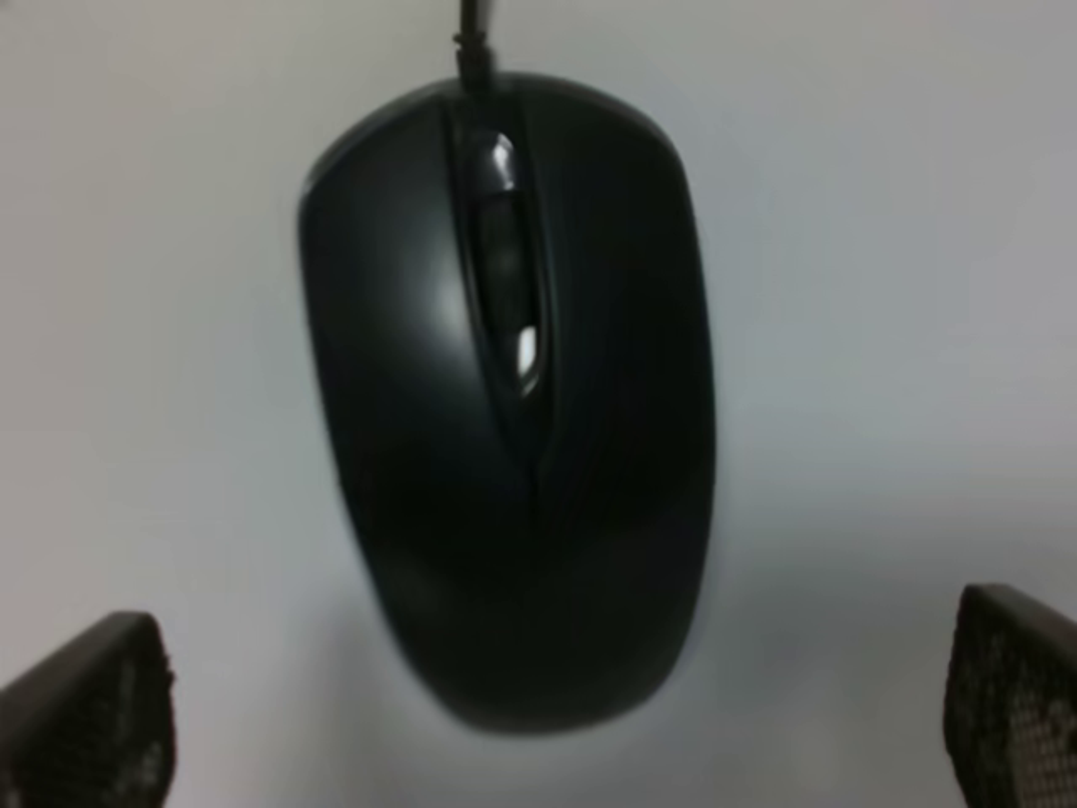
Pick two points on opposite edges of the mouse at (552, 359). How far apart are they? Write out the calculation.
Actual size: about 5.8 cm
Edge pixels: (320, 391), (709, 338)
Size in the image = sqrt((709 - 320)^2 + (391 - 338)^2) = 393 px
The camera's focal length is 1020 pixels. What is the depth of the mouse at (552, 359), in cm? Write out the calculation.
Distance = focal length * actual size / size in the image = 1020 * 5.8 / 393 = 15.1 cm
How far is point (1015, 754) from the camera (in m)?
0.116
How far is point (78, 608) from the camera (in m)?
0.187
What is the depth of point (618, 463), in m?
0.148
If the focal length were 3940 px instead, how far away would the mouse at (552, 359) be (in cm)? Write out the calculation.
Distance = focal length * actual size / size in the image = 3940 * 5.8 / 393 = 58.1 cm
